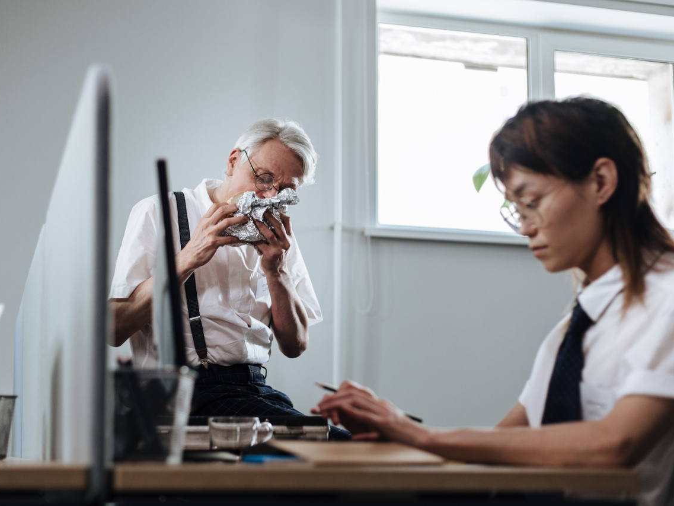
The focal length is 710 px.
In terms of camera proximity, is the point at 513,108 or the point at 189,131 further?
the point at 513,108

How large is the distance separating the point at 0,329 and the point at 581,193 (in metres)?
2.17

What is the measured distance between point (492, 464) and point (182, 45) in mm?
2347

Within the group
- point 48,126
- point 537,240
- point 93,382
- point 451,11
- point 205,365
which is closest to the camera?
point 93,382

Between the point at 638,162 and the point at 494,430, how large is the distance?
44 centimetres

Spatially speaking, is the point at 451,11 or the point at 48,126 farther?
the point at 451,11

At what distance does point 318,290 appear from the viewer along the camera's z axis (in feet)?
8.99

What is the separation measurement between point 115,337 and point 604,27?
2.68m

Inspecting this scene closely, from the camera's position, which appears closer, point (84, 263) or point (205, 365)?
point (84, 263)

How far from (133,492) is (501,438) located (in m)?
0.42

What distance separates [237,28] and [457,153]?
1.08 metres

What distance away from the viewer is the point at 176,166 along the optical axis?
267cm

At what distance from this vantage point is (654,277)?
2.95 feet

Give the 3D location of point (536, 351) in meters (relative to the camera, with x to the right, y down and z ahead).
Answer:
(0.83, 0.41, 2.93)

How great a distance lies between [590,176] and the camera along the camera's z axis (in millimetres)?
979

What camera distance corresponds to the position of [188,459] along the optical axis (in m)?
0.75

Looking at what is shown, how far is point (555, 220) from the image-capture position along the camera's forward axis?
100 cm

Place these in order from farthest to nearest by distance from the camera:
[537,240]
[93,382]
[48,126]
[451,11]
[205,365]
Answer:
1. [451,11]
2. [48,126]
3. [205,365]
4. [537,240]
5. [93,382]

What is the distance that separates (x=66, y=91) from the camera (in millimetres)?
2633

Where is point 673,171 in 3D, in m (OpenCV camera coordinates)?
(1.59, -0.38, 3.34)

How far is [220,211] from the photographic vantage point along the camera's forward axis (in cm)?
177

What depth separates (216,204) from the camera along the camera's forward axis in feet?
5.90

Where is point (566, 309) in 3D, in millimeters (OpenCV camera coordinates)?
(373, 93, 1153)
